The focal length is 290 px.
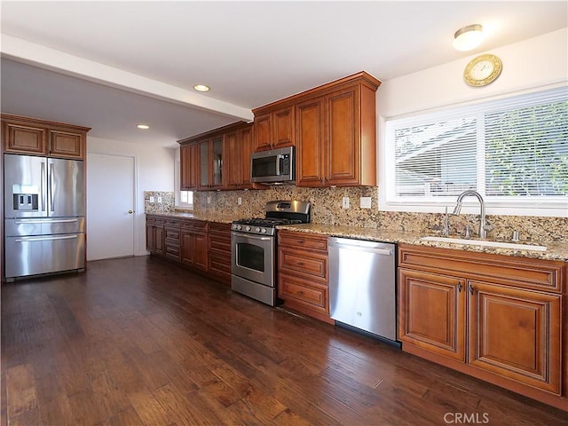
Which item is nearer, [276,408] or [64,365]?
[276,408]

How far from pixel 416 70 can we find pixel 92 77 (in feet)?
9.46

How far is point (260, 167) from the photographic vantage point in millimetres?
3793

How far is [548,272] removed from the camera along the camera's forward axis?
1.64m

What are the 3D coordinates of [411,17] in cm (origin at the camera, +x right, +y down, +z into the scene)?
(81, -125, 187)

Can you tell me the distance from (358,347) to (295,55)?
241cm

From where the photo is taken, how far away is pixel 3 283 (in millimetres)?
4047

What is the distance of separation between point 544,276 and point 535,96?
1.42 metres

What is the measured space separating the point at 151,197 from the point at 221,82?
4.02 metres

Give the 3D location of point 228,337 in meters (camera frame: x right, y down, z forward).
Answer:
(-0.47, 1.06, 2.49)

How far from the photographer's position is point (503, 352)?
5.88 ft

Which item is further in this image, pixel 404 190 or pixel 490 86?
pixel 404 190

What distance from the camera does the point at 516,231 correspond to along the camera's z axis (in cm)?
222

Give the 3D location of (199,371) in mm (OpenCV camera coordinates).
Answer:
(-579, 1082, 1999)

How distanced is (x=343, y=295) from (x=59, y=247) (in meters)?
4.35

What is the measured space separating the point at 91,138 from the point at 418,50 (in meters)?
5.53

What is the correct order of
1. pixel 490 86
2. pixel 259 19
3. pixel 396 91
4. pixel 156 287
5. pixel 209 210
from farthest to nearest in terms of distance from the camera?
pixel 209 210, pixel 156 287, pixel 396 91, pixel 490 86, pixel 259 19

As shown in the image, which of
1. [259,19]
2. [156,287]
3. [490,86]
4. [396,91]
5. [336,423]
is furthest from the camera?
[156,287]

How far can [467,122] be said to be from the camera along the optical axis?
254 centimetres

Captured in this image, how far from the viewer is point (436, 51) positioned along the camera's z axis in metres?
2.32

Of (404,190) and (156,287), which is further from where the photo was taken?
(156,287)

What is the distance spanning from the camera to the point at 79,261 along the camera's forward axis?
4.62 m

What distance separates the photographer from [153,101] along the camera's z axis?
136 inches
